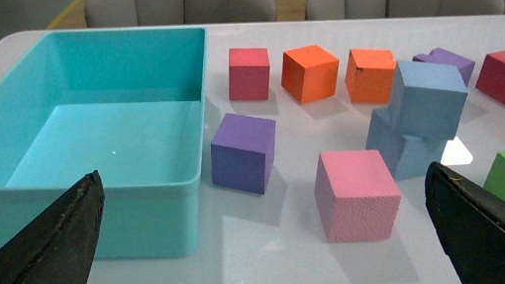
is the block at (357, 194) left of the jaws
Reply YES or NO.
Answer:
NO
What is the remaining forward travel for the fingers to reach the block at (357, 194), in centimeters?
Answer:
I'd say 17.1 cm.
